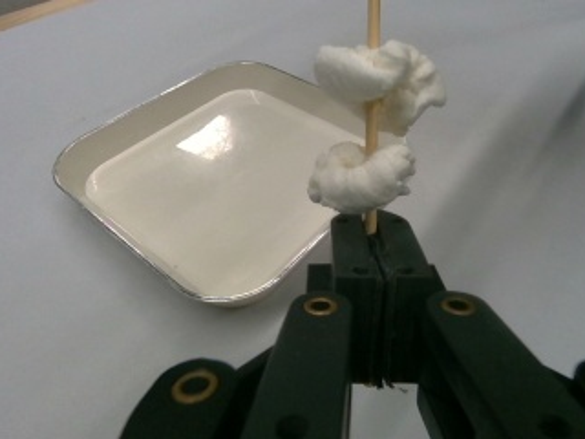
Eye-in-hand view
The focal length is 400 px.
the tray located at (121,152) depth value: 9.7 inches.
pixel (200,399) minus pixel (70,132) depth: -8.3 inches.
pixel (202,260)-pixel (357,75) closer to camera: Pixel (357,75).
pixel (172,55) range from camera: 13.0 inches.
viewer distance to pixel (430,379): 2.8 inches.
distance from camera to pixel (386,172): 3.2 inches.
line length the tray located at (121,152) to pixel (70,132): 1.9 inches.
